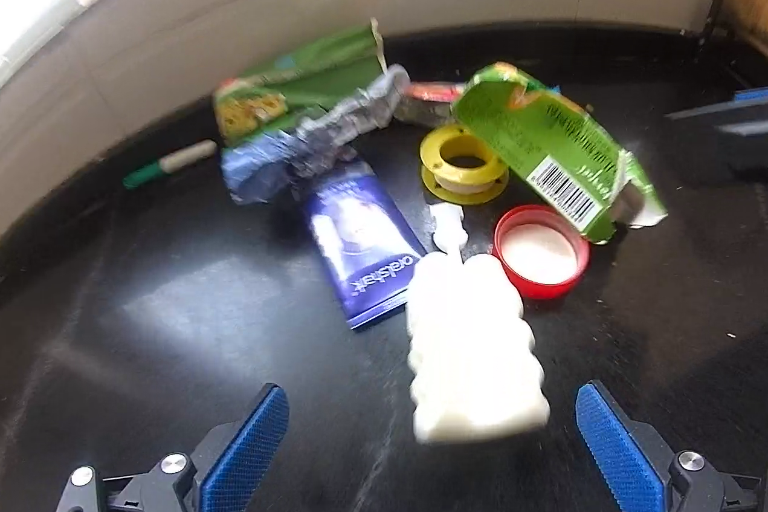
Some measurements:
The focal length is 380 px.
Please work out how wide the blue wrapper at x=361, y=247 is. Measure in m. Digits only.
0.052
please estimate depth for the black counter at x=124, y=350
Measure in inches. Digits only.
7.3
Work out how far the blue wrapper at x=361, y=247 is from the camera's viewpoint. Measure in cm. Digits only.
20.5
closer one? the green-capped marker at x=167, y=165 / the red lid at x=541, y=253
red lid
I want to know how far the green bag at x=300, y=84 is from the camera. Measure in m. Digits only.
0.203
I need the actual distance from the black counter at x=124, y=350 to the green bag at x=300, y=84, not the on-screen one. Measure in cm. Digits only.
20.8
